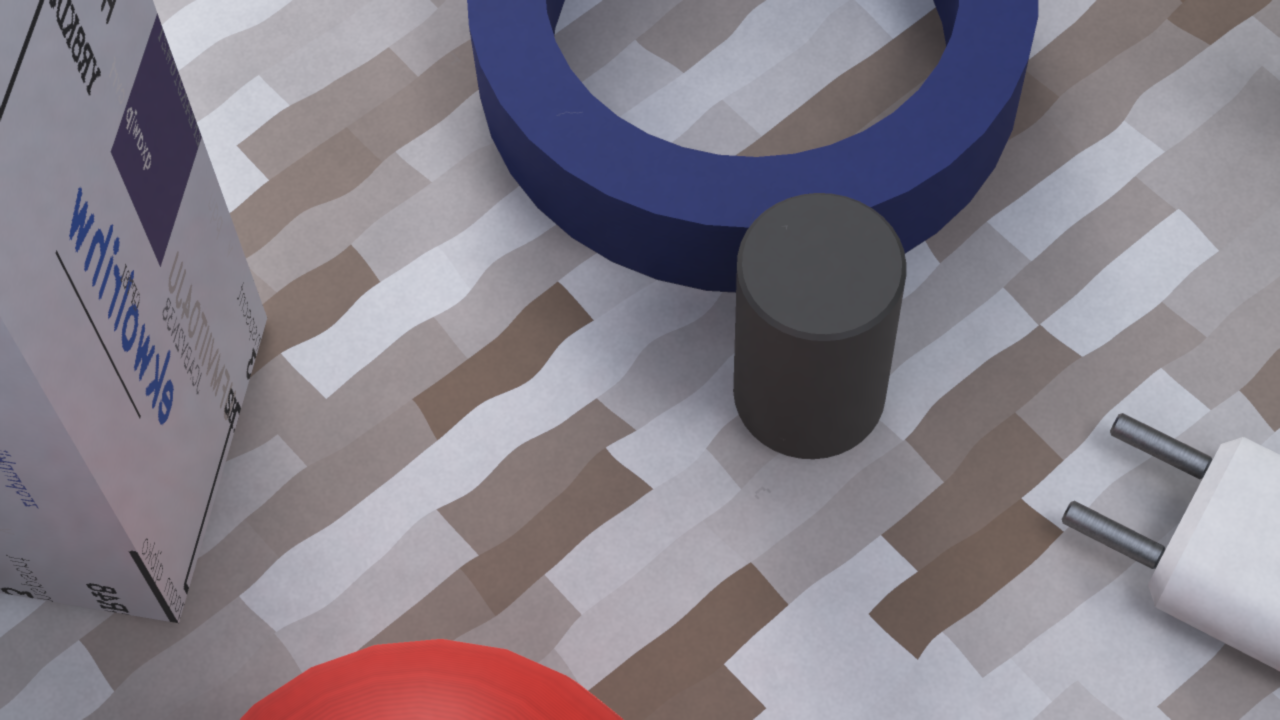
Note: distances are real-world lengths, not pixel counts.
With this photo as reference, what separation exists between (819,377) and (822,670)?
51 mm

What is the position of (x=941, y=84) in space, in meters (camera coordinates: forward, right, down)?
(0.410, 0.054, -0.049)

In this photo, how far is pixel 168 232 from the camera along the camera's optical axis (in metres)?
0.354

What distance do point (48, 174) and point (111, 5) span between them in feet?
0.092

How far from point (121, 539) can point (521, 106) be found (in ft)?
0.352

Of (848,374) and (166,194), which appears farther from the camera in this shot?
(848,374)

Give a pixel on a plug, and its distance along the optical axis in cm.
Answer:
(1209, 541), 37.9 cm

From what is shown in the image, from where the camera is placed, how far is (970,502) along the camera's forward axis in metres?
0.400

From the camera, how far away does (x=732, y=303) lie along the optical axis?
1.373ft

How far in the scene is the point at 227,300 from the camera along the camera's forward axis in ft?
1.284

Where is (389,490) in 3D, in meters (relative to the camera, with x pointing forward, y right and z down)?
(0.403, -0.044, 0.023)

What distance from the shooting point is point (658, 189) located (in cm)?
40.2

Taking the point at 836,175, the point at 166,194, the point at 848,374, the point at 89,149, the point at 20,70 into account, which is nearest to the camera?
the point at 20,70

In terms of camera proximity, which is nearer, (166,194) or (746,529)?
(166,194)

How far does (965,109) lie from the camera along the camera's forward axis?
0.408 metres

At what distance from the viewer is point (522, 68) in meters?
0.414

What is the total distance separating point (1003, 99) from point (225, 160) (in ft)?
0.477

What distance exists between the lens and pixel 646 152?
0.405 metres
